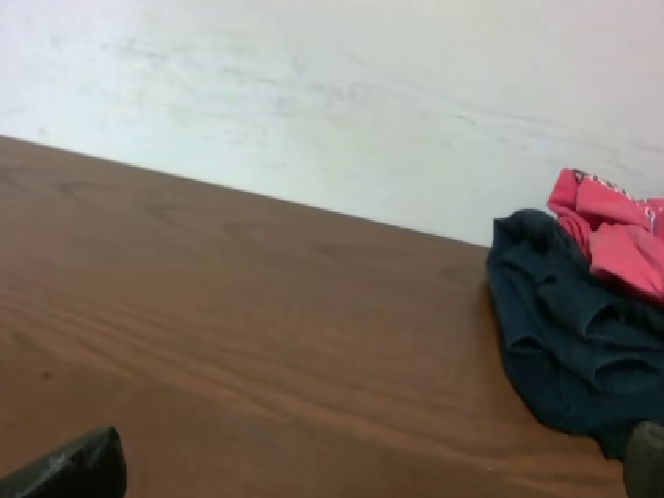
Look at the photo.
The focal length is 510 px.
With the camera unmoved, the horizontal direction the red garment at [634, 234] must move in to be centred is left.
The way the red garment at [634, 234] must go, vertically in the frame, to land at the cloth at [617, 362] is down.
Best lateral move for the gripper to line up with the cloth at [617, 362]: right.
